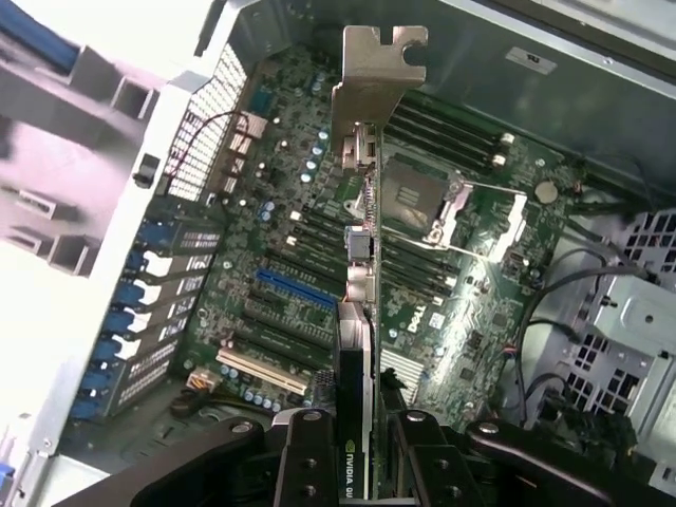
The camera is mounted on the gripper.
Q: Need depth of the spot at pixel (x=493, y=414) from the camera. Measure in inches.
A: roughly 15.0in
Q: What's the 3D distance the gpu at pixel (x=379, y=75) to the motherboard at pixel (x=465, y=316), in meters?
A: roughly 0.304m
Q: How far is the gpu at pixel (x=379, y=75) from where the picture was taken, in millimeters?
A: roughly 117mm
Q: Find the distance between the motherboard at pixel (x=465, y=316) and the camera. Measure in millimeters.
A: roughly 381mm
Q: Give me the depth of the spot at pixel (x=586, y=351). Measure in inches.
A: roughly 14.9in
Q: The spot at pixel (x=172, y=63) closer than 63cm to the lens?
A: yes
